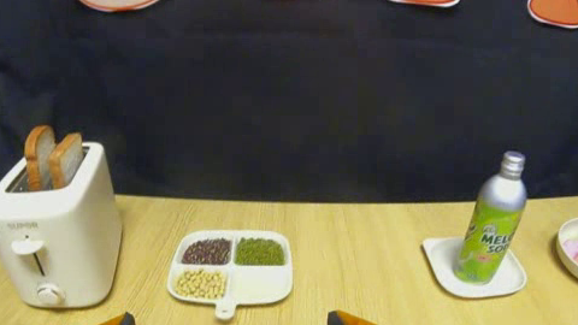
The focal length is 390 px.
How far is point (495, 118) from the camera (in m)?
0.62
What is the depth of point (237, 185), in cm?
81.1
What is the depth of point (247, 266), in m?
0.51
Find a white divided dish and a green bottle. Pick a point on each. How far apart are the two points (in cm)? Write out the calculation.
White divided dish: at (257, 281), depth ≈ 48.0 cm
Green bottle: at (503, 194), depth ≈ 37.2 cm
Offset in the image plane ≈ 30.7 cm
Depth offset = 48.0 − 37.2 = 10.8 cm
Total distance = √(offset in the image plane² + depth offset²) = √(30.7² + 10.8²) = 32.5 cm
